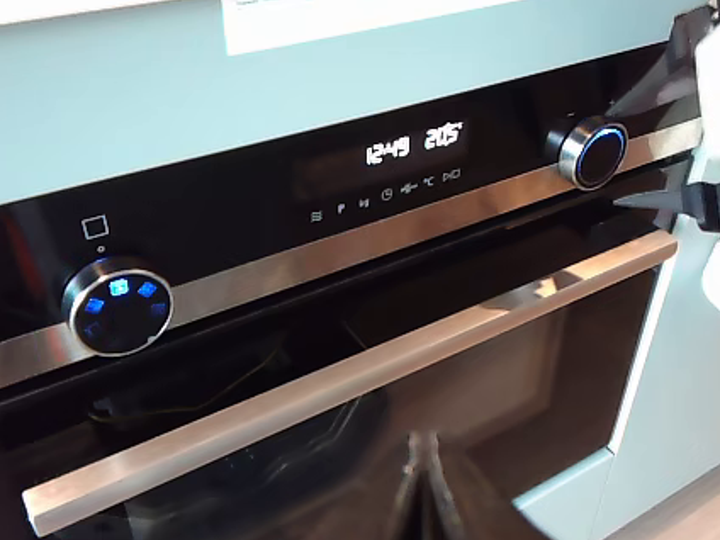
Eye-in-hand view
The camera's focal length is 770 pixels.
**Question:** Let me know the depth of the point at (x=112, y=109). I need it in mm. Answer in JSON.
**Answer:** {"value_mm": 352}

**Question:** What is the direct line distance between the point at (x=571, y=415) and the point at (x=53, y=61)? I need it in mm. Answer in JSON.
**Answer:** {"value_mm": 587}

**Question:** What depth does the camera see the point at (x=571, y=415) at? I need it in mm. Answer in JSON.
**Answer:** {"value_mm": 751}

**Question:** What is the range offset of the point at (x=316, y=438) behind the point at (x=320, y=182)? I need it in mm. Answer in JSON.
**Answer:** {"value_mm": 115}

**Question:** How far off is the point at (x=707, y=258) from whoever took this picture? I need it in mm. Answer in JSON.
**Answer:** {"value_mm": 729}

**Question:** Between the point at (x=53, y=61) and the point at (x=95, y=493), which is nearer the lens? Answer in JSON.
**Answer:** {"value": "point at (x=53, y=61)"}

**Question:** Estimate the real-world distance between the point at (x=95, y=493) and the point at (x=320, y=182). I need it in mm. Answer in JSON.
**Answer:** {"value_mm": 209}

